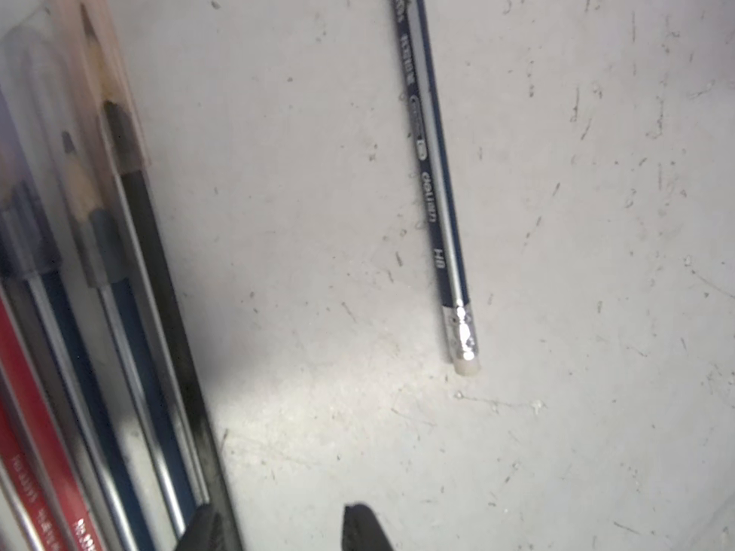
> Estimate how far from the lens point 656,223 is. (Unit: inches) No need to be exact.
~7 in.
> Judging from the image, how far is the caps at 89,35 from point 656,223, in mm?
~167 mm.
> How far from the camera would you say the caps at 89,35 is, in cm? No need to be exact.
~10 cm.
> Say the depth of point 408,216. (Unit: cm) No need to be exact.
~14 cm.
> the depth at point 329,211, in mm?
~128 mm.
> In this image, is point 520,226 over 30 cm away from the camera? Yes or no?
No.
